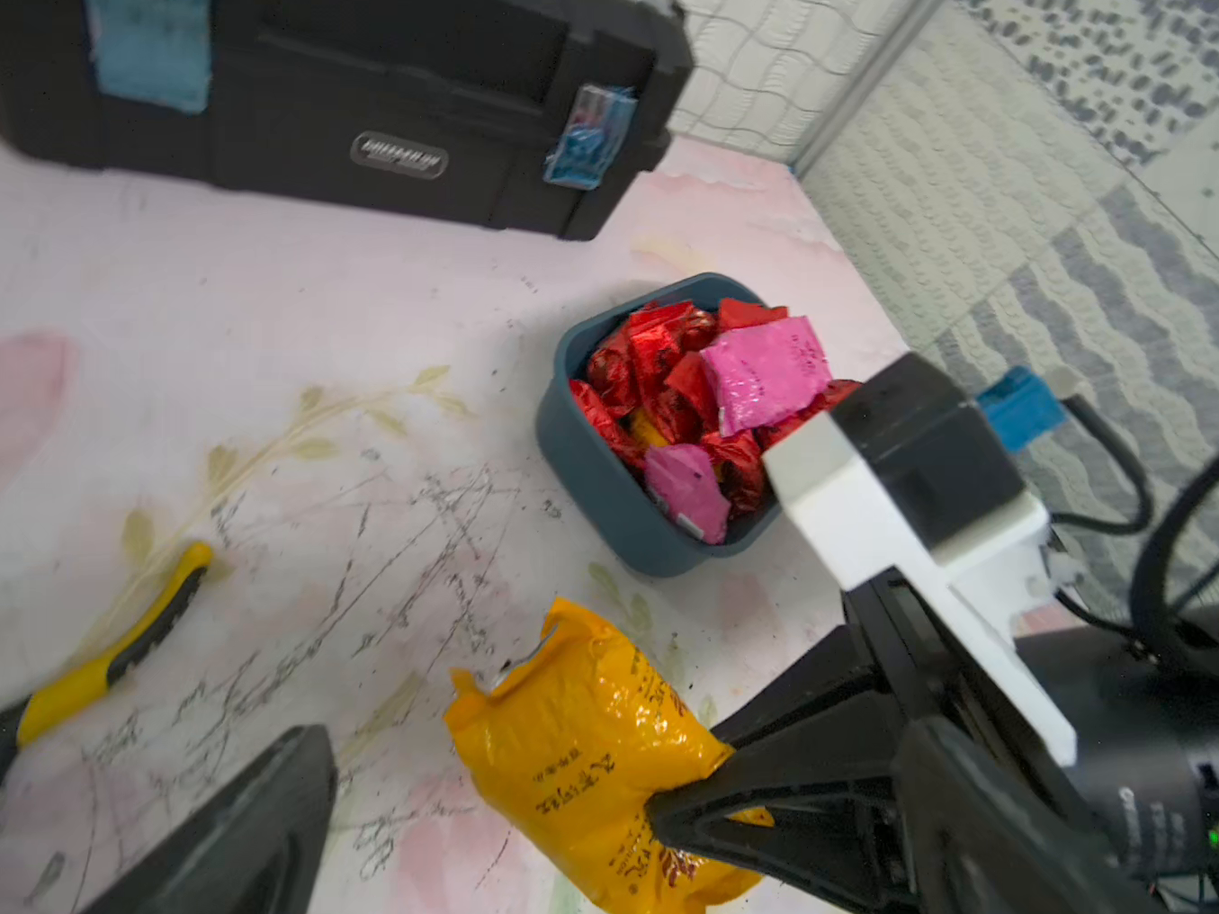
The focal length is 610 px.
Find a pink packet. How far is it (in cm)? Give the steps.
Pixel: (768, 371)
Endpoints: (753, 327), (780, 419)
Size in the image = √((780 - 753)² + (419 - 327)²) = 96 px
Actual size ≈ 6.2 cm
Depth = focal length · actual size / size in the image = 610 · 6.2 / 96 = 39.4 cm
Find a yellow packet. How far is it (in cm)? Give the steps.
Pixel: (583, 738)
Endpoints: (533, 842), (683, 702)
Size in the image = √((683 - 533)² + (842 - 702)²) = 205 px
Actual size ≈ 5.9 cm
Depth = focal length · actual size / size in the image = 610 · 5.9 / 205 = 17.6 cm
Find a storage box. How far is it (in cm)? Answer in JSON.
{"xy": [403, 30], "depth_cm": 34.1}
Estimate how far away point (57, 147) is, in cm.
33.1
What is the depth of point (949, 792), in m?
0.085
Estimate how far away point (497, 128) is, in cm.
40.1
